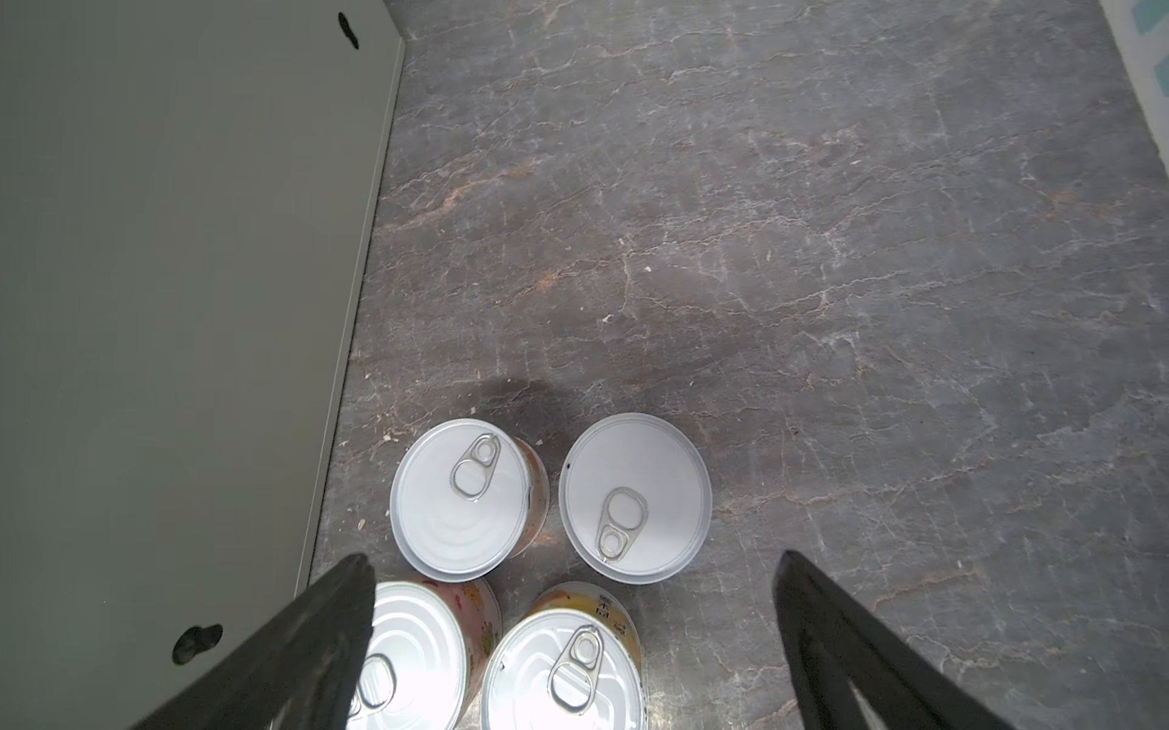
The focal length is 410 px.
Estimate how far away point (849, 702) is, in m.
0.074
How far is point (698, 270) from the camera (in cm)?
29.8
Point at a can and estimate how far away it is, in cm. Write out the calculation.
Pixel: (469, 493)
Endpoints: (426, 432), (503, 559)
Apparent span = √((503 - 426)² + (559 - 432)²) = 149 px
Actual span ≈ 7.5 cm
Depth = focal length · actual span / apparent span = 410 · 7.5 / 149 = 20.6 cm
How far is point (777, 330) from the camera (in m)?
0.279
